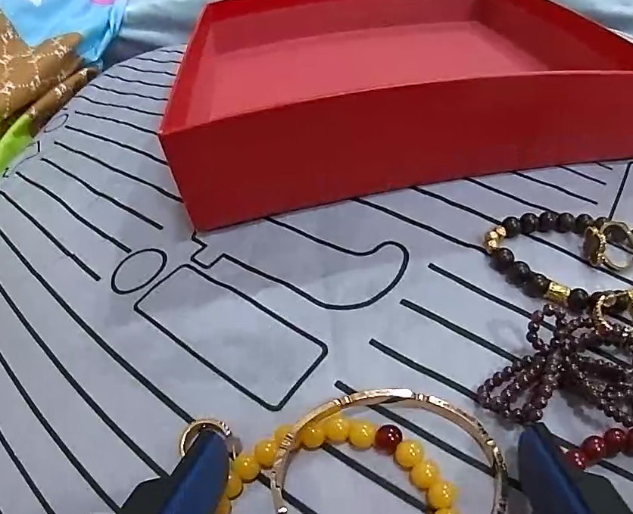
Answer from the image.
Q: how far the grey cloth @ column 13, row 391 from the surface at column 461, row 101
Use centimetres. Round it.
A: 21 cm
Q: how far the surface at column 386, row 77 from the surface at column 246, row 453
Use centimetres. Round it.
A: 24 cm
Q: how far the surface at column 375, row 498 from the surface at column 219, row 225
Use centimetres. Round it.
A: 13 cm
